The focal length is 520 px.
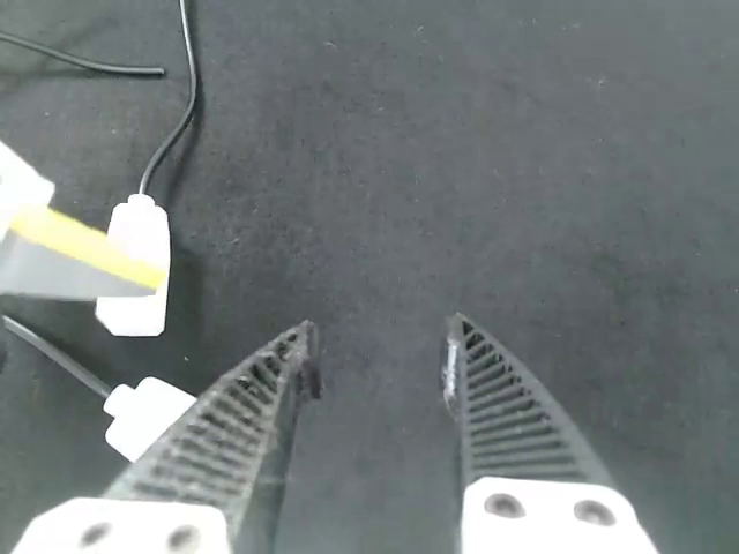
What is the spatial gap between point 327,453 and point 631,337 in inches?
5.69

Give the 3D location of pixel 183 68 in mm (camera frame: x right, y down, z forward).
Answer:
(-87, -97, 255)

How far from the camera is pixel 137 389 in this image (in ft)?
0.65

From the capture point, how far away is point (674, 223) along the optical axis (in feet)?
0.84

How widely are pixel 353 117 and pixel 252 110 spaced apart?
49 mm

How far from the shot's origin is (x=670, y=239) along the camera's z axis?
0.26m

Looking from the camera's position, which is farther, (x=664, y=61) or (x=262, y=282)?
(x=664, y=61)

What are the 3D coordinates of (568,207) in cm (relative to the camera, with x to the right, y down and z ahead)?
(9.9, -3.0, 25.4)

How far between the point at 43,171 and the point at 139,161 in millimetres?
41

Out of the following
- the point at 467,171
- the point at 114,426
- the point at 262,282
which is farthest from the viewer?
the point at 467,171

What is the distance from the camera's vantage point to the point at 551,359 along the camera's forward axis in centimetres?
23.2

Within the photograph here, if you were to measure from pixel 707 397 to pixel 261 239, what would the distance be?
210 mm

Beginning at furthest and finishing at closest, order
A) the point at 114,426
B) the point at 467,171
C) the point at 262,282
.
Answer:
the point at 467,171 > the point at 262,282 > the point at 114,426

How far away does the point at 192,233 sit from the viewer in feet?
0.76

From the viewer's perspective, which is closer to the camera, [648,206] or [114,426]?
[114,426]

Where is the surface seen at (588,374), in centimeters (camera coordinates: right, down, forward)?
(9.9, 4.6, 23.1)

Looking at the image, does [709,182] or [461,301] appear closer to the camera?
[461,301]

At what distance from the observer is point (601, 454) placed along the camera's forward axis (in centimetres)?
22.2

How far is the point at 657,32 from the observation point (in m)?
0.29

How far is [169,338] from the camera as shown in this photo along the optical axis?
218 mm

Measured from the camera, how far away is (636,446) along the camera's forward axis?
22.4 centimetres

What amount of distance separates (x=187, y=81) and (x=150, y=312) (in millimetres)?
119

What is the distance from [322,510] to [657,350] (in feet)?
0.53
